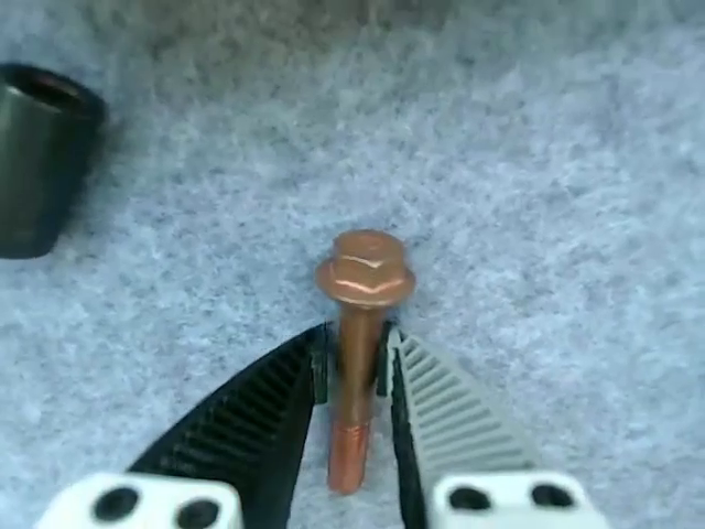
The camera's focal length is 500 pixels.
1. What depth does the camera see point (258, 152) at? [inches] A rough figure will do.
4 in from the camera.
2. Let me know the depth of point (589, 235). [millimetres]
Maybe 106 mm.
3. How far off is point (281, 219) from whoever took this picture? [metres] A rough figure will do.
About 0.11 m from the camera.
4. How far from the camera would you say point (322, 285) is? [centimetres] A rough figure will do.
It's about 10 cm away.
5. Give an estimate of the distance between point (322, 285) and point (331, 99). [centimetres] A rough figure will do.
The distance is about 4 cm.
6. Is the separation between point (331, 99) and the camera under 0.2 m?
Yes.
